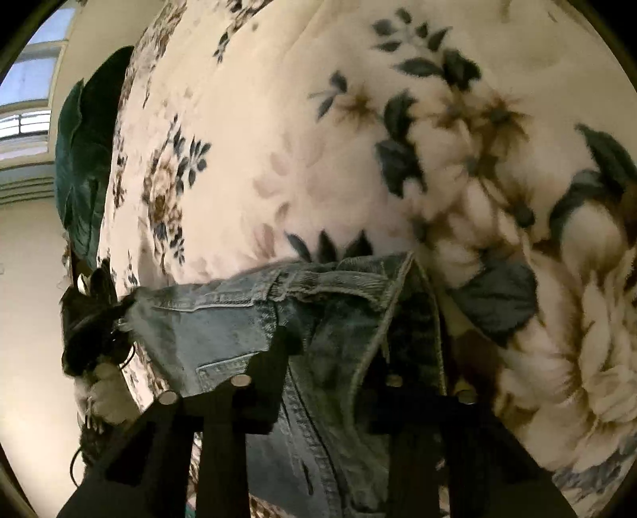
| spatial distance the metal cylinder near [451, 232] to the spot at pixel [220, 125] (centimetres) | not in this picture |
